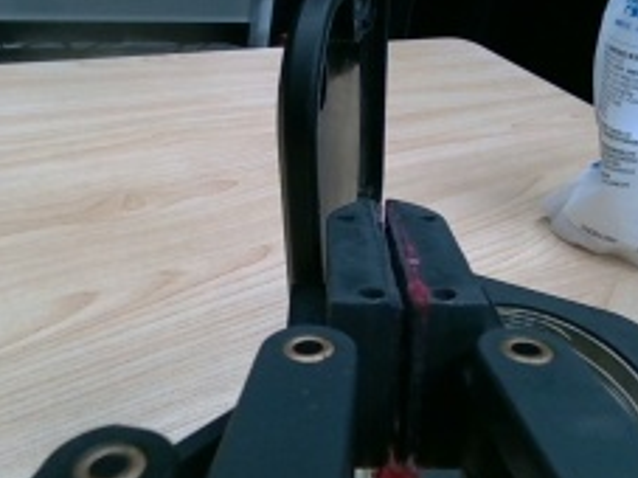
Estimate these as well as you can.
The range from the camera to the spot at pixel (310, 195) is 10 cm.
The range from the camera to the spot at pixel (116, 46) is 160 cm.
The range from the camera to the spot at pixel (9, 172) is 31 cm.
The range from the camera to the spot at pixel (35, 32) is 149 cm.
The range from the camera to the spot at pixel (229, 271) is 28 cm.
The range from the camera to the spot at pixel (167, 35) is 165 cm.
